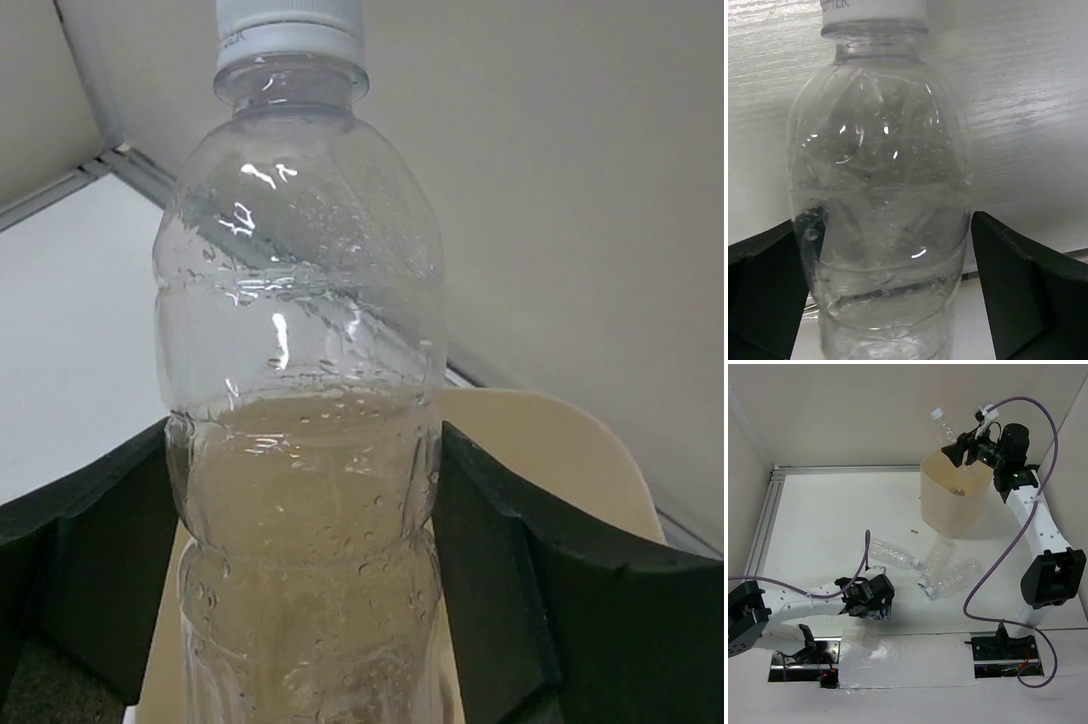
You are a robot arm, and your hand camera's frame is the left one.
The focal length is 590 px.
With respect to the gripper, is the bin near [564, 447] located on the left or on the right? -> right
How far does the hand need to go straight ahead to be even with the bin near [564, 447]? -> 2.8 inches
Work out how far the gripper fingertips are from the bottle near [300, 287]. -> 1.9 inches
